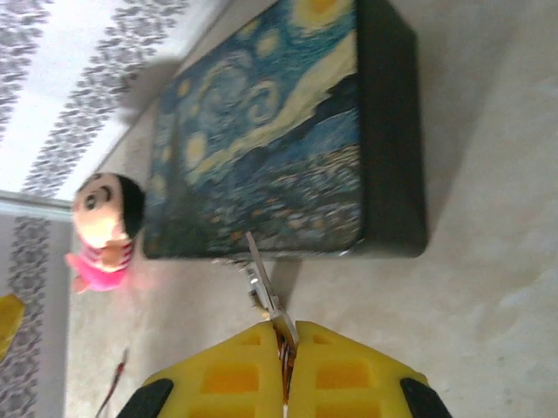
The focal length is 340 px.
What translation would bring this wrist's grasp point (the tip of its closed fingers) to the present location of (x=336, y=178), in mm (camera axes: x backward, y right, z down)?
(-85, 29, -53)

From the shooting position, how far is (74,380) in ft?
2.123

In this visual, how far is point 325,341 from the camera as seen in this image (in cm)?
7.9

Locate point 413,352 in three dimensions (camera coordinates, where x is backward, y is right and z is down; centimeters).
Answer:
(-22.1, 8.7, 9.1)

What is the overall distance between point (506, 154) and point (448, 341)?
4.63 inches

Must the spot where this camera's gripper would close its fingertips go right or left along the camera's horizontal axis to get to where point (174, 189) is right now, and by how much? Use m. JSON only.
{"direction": "left", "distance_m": 0.092}

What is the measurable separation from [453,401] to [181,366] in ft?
0.645

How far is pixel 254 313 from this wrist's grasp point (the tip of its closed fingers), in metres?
0.246

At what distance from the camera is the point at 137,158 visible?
0.593m

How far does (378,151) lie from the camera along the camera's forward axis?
0.596ft

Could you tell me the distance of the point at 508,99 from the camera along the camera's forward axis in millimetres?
204

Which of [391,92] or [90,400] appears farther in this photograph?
[90,400]

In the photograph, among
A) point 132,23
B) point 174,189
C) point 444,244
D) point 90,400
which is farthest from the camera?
point 90,400

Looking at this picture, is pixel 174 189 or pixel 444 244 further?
pixel 174 189

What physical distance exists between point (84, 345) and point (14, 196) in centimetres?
40.2

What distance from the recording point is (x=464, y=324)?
0.665 ft

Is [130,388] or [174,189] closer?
[174,189]

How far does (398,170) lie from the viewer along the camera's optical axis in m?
0.198

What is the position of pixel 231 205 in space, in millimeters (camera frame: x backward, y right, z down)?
(-239, -33, -5)

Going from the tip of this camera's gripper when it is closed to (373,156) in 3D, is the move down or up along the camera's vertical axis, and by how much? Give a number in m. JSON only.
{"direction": "up", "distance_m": 0.064}

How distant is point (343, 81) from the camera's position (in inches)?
7.25

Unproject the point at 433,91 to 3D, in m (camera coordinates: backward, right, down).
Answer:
(-0.238, 0.108, -0.084)

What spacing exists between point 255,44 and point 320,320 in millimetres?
216

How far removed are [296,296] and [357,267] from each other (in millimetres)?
65

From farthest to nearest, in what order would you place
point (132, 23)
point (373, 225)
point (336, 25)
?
point (132, 23) → point (336, 25) → point (373, 225)

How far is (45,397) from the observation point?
702 mm

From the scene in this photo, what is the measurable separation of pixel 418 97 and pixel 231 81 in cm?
13.7
